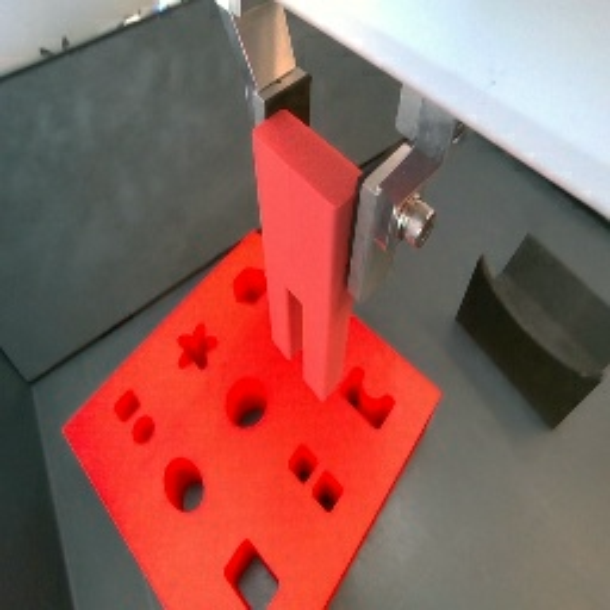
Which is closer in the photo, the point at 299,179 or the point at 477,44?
the point at 477,44

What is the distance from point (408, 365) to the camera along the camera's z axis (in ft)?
1.073

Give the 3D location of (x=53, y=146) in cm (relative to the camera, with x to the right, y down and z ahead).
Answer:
(-25.0, -12.4, 37.8)

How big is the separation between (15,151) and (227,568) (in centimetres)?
35.9

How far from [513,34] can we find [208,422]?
0.962 feet

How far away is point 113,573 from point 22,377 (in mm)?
190

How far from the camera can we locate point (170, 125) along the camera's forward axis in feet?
1.374

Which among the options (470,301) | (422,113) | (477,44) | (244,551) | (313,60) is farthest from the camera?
(313,60)

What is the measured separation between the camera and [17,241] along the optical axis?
14.69 inches

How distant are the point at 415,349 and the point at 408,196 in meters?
0.308

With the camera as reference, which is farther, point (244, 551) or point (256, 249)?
point (256, 249)

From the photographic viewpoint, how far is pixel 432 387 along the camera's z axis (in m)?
0.317

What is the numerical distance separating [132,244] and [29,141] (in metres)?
0.119

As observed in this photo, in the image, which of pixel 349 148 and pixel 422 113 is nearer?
pixel 422 113

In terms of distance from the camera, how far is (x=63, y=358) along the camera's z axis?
39.8 centimetres

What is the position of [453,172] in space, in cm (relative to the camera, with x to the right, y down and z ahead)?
(21.6, -14.0, 51.4)

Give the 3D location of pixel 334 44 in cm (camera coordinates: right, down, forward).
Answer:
(4.8, -25.8, 48.4)

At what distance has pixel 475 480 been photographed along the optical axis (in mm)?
330

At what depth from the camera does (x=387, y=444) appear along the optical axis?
0.974ft

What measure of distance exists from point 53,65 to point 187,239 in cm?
18.2

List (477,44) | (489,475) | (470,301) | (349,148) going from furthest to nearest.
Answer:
1. (349,148)
2. (470,301)
3. (489,475)
4. (477,44)

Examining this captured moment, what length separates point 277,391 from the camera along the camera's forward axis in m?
0.321

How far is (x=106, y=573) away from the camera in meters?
0.309
